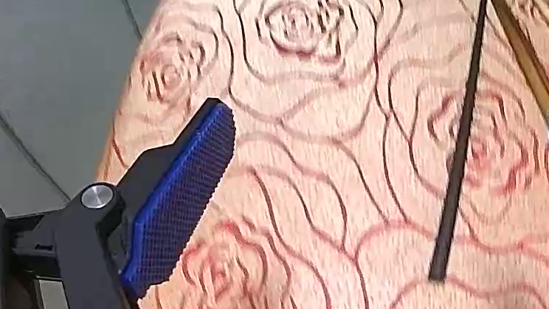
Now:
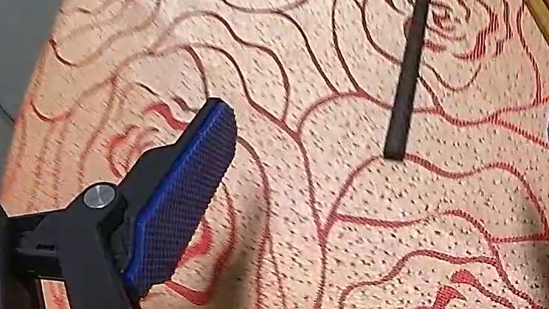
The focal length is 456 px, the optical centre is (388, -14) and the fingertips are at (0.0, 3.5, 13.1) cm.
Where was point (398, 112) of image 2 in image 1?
[440, 241]
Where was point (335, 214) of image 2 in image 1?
out of view
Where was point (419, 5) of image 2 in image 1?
[460, 139]
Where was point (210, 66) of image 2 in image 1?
[274, 190]
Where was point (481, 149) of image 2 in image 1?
[507, 273]
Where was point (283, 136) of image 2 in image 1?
[342, 259]
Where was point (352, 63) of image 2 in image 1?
[401, 194]
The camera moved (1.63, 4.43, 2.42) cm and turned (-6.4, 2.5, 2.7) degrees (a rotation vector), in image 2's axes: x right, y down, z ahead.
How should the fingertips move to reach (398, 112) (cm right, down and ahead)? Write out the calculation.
In image 1: (440, 241)
Lens distortion: too large to triangulate
Depth by eye ≈ 16.5 cm
Right of the camera = (x - centre x) * depth / focal length = (398 - 388) * 16.5 / 456 = 0.4 cm
Down from the camera = (y - centre y) * depth / focal length = (112 - (-14)) * 16.5 / 456 = 4.6 cm
From the fingertips = (right, down, depth) - fingertips = (0.4, 4.6, 16.5) - (0.0, 3.5, 13.1) = (0.4, 1.1, 3.4) cm
Between the fingers? no
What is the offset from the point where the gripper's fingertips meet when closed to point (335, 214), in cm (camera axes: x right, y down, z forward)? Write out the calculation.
In image 1: out of view, so can't triangulate
Depth by eye ≈ 13.8 cm
Right of the camera ≈ -1.8 cm
Down from the camera ≈ 7.7 cm
From the fingertips = (right, down, depth) - fingertips = (-1.8, 7.7, 13.8) - (0.0, 3.5, 13.1) = (-1.8, 4.2, 0.7) cm
Between the fingers? no
